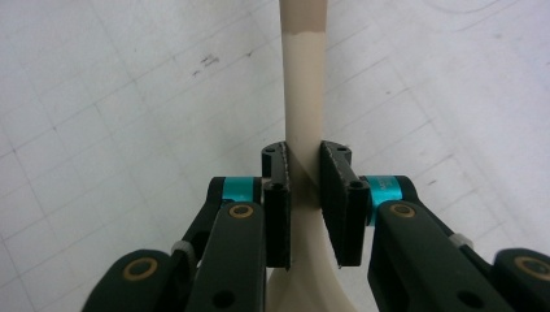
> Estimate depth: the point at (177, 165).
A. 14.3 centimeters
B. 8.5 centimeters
A.
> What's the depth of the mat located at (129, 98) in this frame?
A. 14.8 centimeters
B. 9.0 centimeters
A.
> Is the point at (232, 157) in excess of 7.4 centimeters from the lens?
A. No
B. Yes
B.
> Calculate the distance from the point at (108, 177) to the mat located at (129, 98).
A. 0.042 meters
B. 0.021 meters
A.
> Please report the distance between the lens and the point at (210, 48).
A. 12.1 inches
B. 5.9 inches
B.
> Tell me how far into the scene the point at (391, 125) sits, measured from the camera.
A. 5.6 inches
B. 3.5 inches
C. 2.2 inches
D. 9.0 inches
A.
